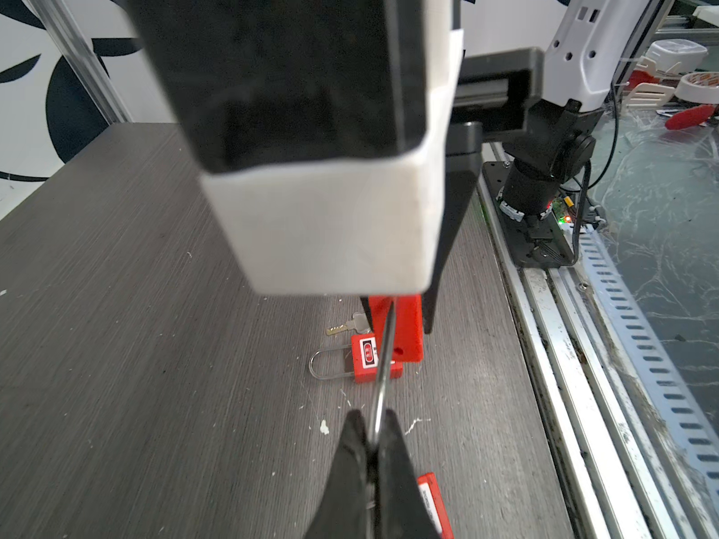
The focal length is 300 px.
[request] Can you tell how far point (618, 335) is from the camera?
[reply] 0.306 m
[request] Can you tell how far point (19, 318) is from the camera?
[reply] 0.354 m
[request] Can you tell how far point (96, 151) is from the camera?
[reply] 0.565 m
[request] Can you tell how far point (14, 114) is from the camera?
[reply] 0.498 m
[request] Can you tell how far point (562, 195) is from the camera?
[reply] 0.436 m
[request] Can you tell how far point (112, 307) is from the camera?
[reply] 0.358 m
